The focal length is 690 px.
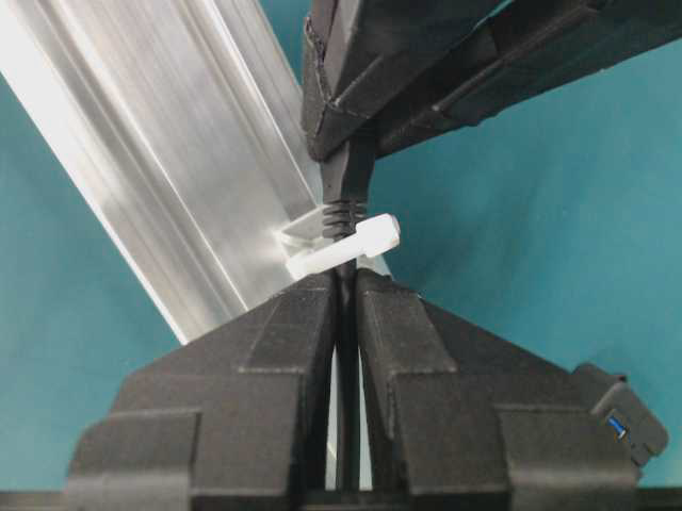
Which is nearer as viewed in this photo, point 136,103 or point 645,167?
point 136,103

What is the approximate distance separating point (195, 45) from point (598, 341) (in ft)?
0.630

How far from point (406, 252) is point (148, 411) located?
0.515ft

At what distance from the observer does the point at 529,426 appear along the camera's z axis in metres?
0.083

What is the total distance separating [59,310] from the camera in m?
0.193

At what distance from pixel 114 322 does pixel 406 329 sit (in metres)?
0.123

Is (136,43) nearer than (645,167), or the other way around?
(136,43)

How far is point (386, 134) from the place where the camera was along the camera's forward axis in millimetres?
136

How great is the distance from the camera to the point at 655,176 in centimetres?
26.1

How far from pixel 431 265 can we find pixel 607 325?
85mm

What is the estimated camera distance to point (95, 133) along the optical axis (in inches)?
6.22

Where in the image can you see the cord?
(347, 426)

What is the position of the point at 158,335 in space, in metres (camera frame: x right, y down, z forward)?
(-0.027, 0.011, 0.106)

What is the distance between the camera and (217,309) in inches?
4.74

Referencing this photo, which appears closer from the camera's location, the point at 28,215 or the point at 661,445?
the point at 661,445

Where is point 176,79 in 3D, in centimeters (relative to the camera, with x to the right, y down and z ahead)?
(-3.8, -4.4, 16.2)

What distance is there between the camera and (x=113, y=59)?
0.156m

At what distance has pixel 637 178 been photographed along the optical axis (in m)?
0.258
